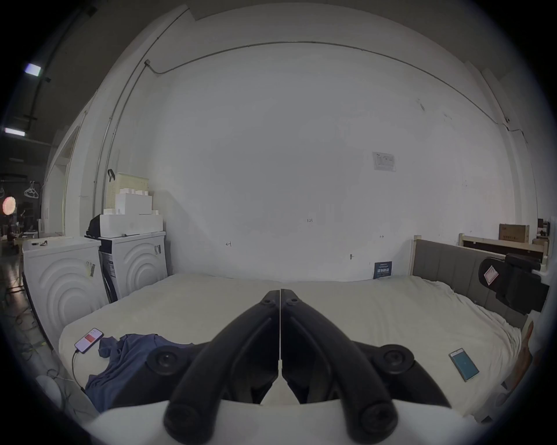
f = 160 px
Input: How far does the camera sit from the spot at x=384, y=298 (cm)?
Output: approx. 77.8 cm
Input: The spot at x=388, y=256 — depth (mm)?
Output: approx. 1176 mm
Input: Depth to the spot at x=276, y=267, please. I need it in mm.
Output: approx. 1261 mm
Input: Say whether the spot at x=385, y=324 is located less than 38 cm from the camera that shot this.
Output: no
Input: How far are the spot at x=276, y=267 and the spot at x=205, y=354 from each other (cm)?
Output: approx. 125.1 cm
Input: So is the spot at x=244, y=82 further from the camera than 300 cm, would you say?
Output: no
